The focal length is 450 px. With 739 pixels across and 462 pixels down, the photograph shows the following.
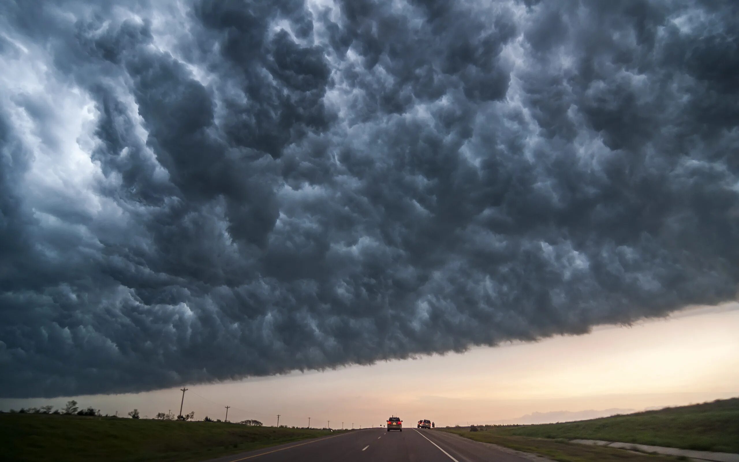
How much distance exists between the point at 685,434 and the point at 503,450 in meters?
23.6

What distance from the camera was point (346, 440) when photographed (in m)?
42.0

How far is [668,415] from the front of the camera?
59.7m

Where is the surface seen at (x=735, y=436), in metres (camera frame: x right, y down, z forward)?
(30.62, 17.20, 37.50)

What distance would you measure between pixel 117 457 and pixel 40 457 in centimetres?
506

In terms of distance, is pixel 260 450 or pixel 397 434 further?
pixel 397 434

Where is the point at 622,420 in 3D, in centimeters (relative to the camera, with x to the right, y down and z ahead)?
(3696, 2773, 6550)

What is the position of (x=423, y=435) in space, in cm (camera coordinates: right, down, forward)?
(657, 2487, 5444)

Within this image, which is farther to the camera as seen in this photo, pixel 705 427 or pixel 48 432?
pixel 705 427

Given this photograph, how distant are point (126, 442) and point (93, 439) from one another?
2.74 metres

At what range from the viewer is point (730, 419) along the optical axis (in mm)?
42281

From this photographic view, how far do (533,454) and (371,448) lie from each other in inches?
427

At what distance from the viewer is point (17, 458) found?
82.4ft

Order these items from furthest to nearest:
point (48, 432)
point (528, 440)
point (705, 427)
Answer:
1. point (528, 440)
2. point (705, 427)
3. point (48, 432)

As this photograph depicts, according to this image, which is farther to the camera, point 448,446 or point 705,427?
point 705,427

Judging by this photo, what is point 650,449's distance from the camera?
38.2 m

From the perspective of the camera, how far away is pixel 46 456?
26.9 meters

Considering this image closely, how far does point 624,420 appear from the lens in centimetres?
6581

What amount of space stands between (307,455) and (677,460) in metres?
21.1

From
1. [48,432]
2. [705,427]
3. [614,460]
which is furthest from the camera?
[705,427]

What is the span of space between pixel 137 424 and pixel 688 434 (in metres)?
56.0

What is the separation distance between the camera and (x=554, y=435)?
67.2 m

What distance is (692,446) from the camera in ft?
125
